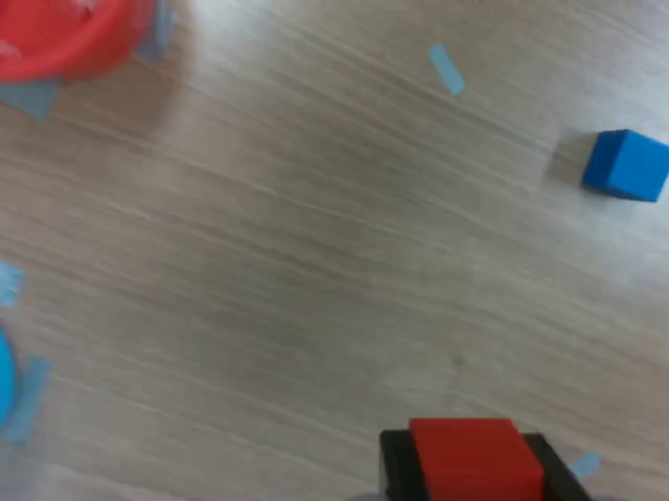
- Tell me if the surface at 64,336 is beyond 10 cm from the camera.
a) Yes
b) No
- a
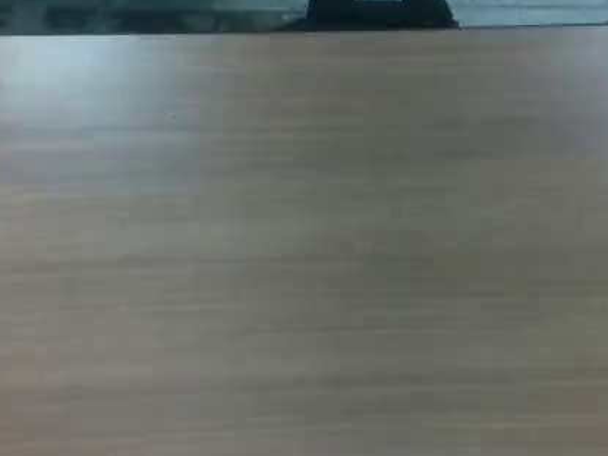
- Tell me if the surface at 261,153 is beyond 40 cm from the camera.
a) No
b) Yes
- b
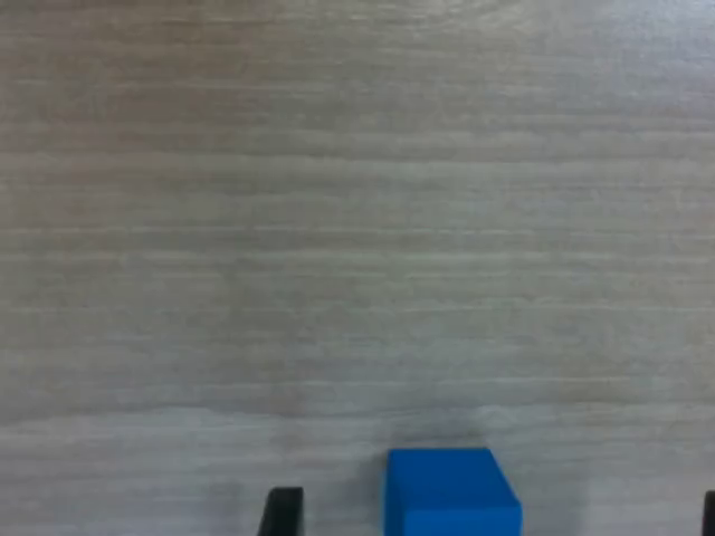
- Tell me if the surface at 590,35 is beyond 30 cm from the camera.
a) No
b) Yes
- a
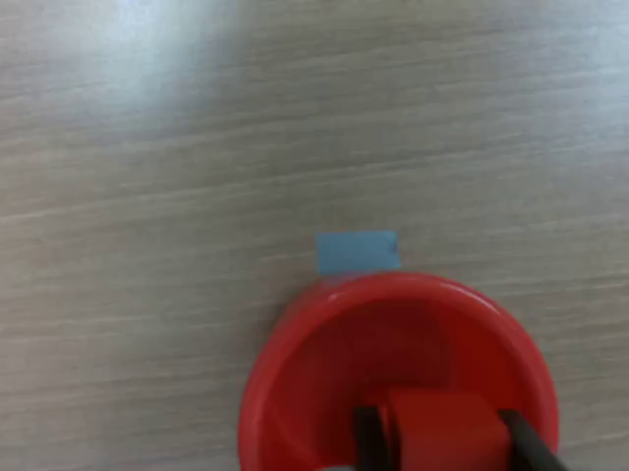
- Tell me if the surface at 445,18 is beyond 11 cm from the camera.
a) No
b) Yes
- b
